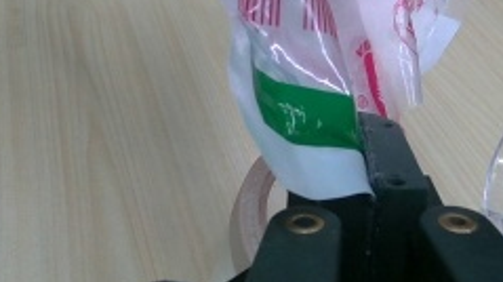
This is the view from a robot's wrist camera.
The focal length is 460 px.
[request] Is a green label visible? Yes or no?
[reply] Yes
